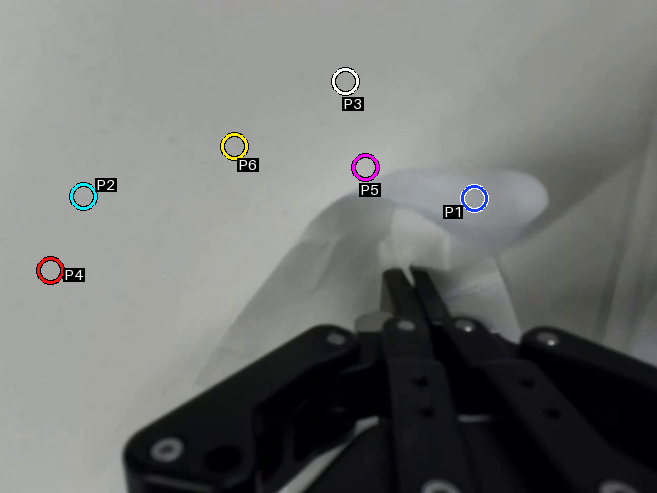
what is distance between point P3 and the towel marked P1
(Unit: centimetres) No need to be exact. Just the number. 6
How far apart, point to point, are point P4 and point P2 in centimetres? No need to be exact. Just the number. 3
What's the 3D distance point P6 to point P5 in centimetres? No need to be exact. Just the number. 4
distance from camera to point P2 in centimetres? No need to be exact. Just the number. 16
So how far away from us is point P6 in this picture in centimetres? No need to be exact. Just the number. 16
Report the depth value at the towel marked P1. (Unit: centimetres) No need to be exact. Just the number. 17
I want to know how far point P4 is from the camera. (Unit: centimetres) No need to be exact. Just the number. 16
